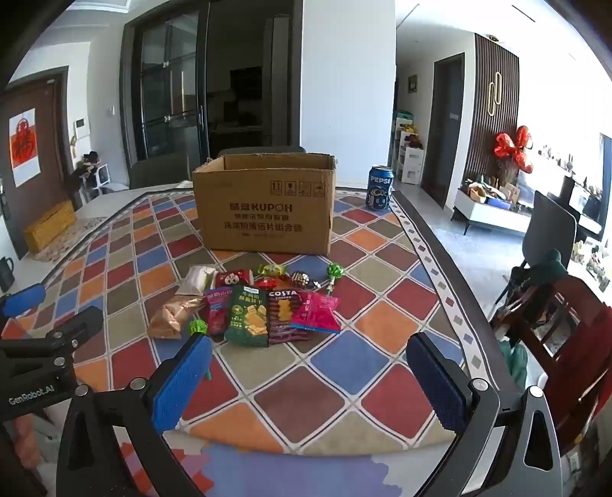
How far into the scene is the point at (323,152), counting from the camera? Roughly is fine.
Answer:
About 141 centimeters.
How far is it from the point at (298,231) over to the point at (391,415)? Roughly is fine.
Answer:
About 29 centimeters.
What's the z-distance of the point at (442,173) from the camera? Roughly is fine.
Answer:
About 277 centimeters.
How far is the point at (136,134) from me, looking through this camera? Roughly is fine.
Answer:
About 138 centimeters.
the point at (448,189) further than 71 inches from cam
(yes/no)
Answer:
Yes.
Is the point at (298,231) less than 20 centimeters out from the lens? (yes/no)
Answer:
No.
